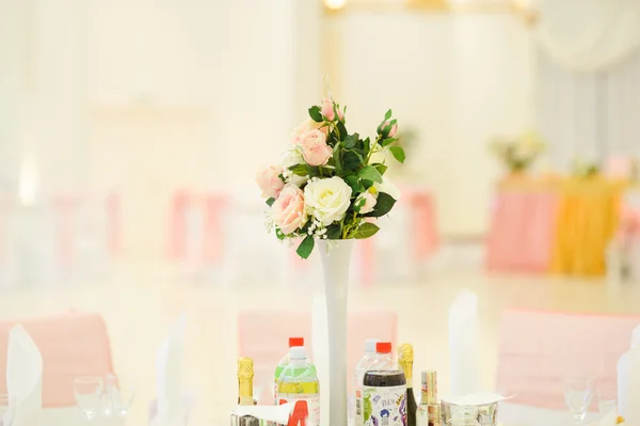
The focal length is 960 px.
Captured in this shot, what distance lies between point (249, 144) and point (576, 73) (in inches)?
166

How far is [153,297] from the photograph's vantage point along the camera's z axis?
8383mm

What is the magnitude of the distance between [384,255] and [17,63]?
4377 millimetres

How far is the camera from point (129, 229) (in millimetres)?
13062

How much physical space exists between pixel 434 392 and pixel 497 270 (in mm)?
8601

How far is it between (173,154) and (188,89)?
96cm

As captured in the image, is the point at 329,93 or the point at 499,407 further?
the point at 499,407

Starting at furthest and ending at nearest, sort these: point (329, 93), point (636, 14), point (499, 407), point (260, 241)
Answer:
point (636, 14), point (260, 241), point (499, 407), point (329, 93)

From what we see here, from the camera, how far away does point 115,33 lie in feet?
42.2

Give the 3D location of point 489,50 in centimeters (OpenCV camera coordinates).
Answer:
(218, -209, 1242)

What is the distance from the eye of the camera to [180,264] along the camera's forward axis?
33.6 ft

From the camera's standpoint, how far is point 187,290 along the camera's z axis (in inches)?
349

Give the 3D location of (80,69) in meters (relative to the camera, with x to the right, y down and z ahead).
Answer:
(-2.67, -1.59, 10.71)

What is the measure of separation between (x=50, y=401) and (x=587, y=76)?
34.9ft

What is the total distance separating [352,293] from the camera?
28.7ft

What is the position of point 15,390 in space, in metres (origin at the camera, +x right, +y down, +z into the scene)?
(-0.64, 0.37, 2.01)

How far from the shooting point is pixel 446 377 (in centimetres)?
500

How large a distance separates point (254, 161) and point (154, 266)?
5.78ft

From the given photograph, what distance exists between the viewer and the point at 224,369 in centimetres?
533

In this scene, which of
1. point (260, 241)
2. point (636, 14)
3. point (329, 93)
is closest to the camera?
point (329, 93)

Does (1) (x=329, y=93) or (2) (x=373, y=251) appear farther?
(2) (x=373, y=251)

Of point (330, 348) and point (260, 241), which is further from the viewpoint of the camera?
point (260, 241)

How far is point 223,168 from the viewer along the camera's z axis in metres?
12.3
